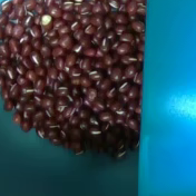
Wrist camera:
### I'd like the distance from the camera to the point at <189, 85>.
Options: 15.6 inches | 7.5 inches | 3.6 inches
3.6 inches

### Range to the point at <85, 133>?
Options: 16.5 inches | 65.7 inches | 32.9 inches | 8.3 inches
8.3 inches

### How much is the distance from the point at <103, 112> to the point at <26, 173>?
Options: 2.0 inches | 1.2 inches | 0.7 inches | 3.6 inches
2.0 inches

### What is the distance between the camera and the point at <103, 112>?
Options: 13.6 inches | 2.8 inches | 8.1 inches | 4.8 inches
8.1 inches

